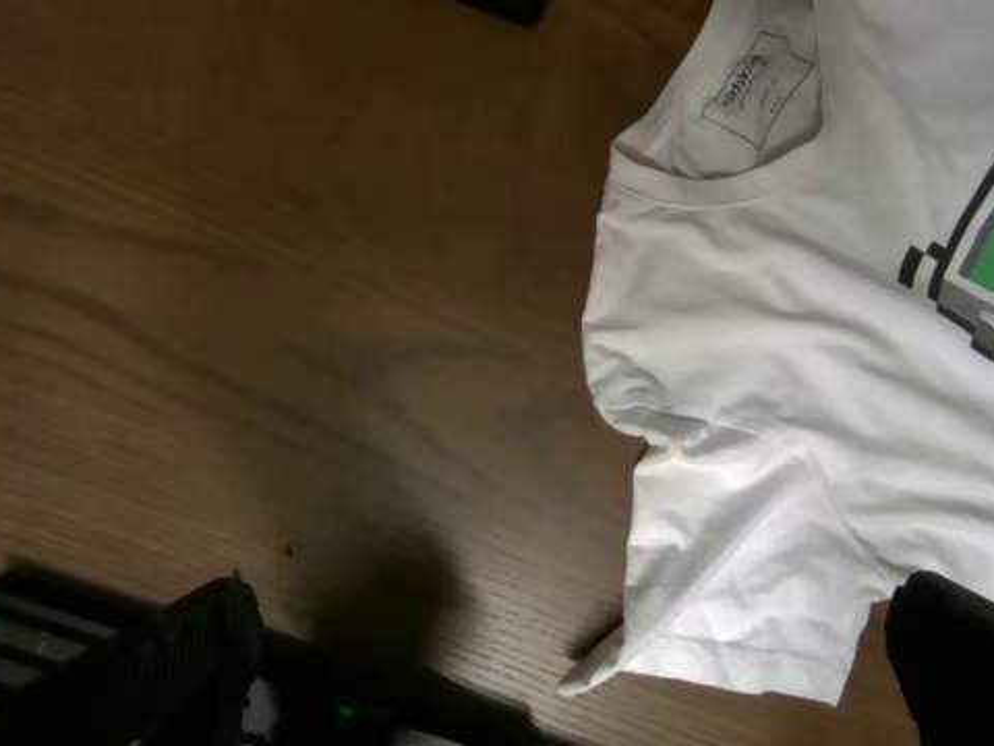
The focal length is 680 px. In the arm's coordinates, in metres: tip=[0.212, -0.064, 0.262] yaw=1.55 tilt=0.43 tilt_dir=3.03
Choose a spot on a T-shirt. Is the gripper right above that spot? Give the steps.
T-shirt: pixel (910, 307)
Going straight down, the gripper lands at: (551, 421)
Offset right in the image ≈ 0.189 m
Offset up in the image ≈ 0.065 m
Image right, in the arm's axes = (cos(yaw), sin(yaw)) = (cos(1.55), sin(1.55)) = (0.021, 1.000)
Image up, in the arm's axes = (-sin(yaw), cos(yaw)) = (-1.000, 0.021)
Move = offset right · image right + offset up · image up = 0.189 · (0.021, 1.000) + 0.065 · (-1.000, 0.021) = (-0.061, 0.190) m
Goal = tip + move = (0.212, -0.064) + (-0.061, 0.190) = (0.151, 0.126) m
Distance to move = √((-0.061)² + 0.190²) = 0.200 m
Lined up (within 0.02 m)? 0.200 ≥ 0.02, so no
